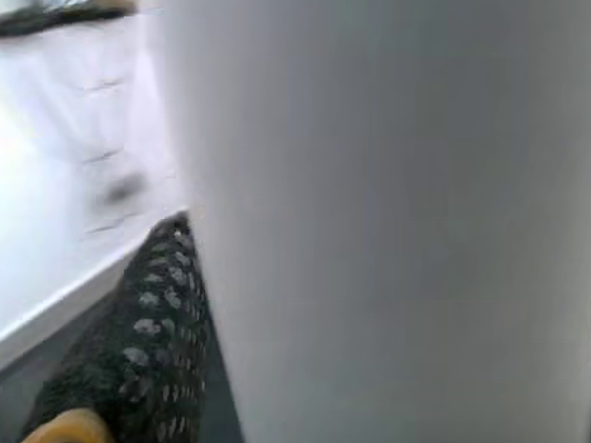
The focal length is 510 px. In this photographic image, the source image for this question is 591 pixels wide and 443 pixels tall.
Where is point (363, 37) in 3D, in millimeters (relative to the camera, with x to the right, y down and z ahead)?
(6, -17, 45)

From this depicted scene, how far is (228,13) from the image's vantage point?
49mm

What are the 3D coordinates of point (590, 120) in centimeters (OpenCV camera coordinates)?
(2.9, -1.0, 5.1)

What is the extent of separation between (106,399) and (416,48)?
49mm

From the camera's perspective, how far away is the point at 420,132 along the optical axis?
0.05 meters

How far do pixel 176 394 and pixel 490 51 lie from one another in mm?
52

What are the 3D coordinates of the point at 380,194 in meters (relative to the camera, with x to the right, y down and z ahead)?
(0.008, -0.003, 0.051)

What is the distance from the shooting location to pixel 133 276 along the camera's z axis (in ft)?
0.23

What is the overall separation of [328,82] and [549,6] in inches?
0.82

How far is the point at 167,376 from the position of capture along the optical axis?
6.2cm

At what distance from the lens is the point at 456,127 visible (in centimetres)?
4.8

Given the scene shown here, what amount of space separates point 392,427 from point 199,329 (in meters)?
0.03

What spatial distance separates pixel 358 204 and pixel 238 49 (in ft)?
0.06

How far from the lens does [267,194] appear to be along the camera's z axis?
5.5 cm

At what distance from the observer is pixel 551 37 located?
0.05 meters

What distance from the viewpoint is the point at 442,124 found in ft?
0.16

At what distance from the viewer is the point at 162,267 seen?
69 millimetres
